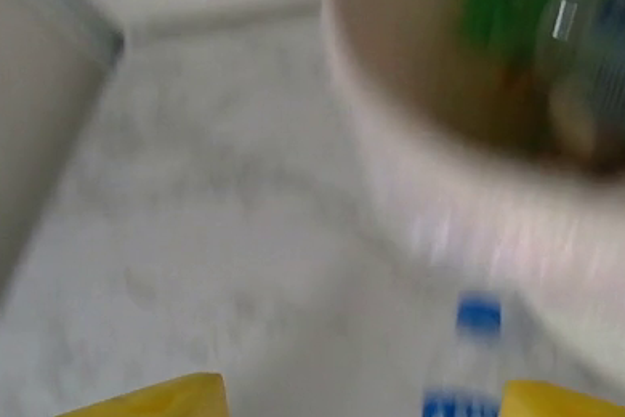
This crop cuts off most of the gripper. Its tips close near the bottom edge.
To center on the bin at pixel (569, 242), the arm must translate right.
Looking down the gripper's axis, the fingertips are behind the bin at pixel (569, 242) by 7.1 centimeters.
